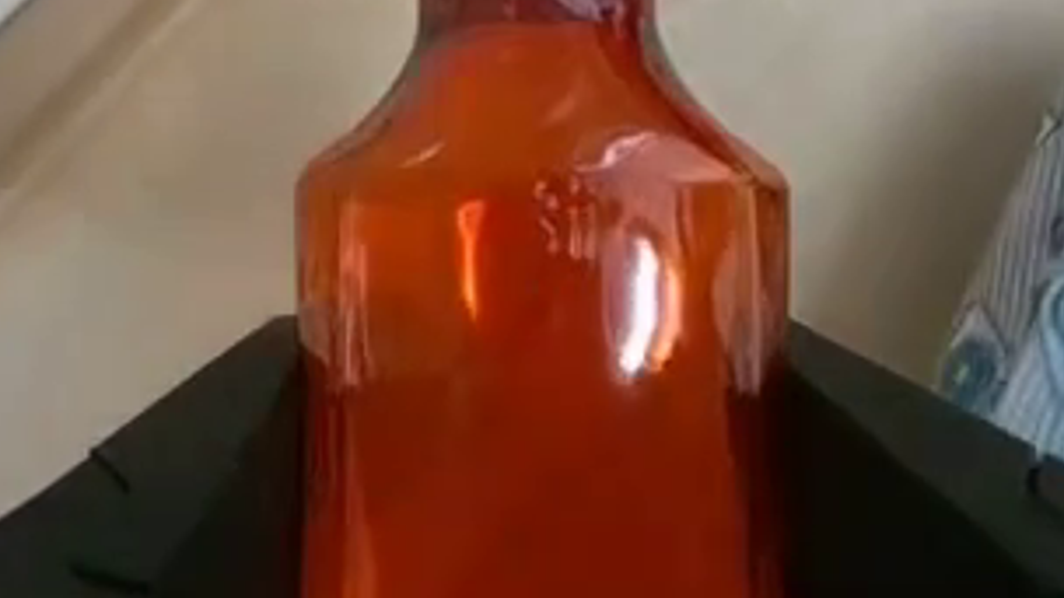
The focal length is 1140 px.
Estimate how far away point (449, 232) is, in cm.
8.4
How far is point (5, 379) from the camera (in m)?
0.168
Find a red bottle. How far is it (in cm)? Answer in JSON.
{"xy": [533, 393], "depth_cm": 8.1}
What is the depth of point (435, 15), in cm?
9.6
